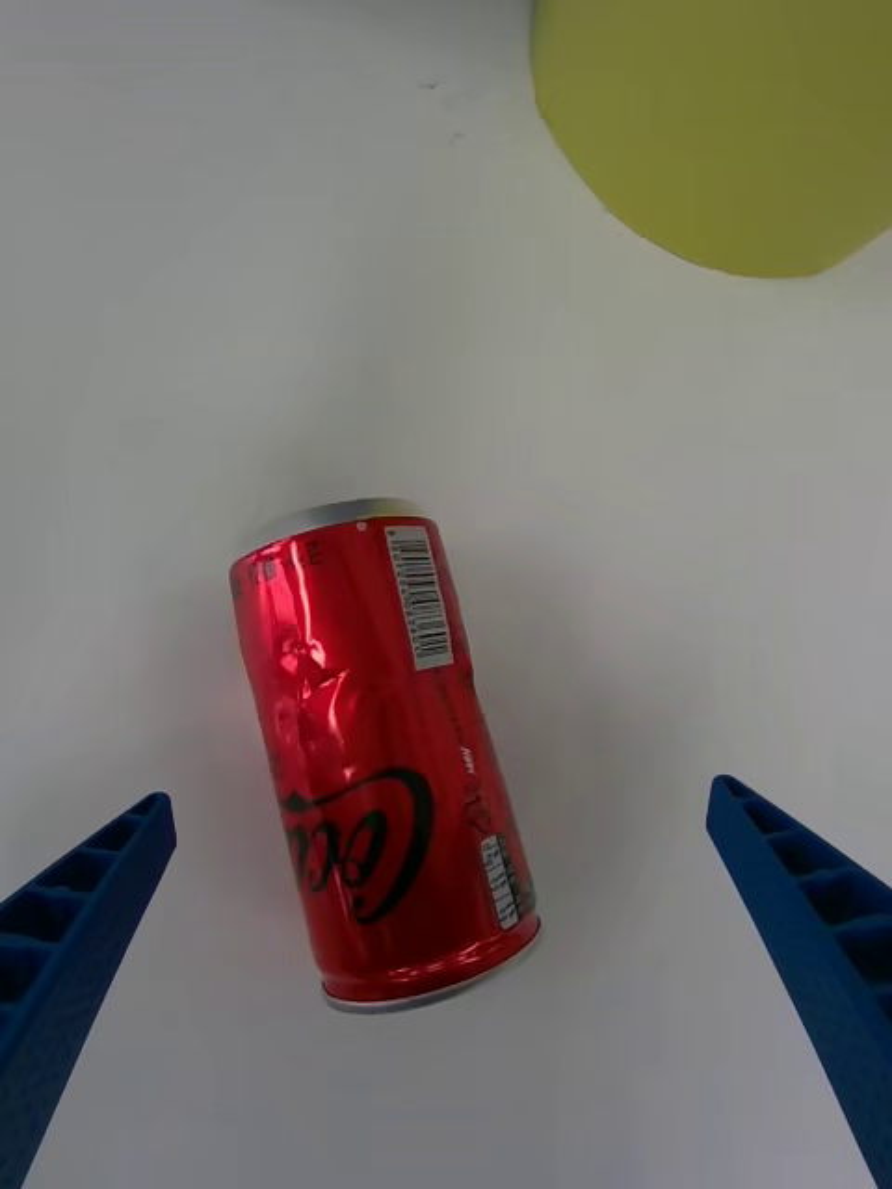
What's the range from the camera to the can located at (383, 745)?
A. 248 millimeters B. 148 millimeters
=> B
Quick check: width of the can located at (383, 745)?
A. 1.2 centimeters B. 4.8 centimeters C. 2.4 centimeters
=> B
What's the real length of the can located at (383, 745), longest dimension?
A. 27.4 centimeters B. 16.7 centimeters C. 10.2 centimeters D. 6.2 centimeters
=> C
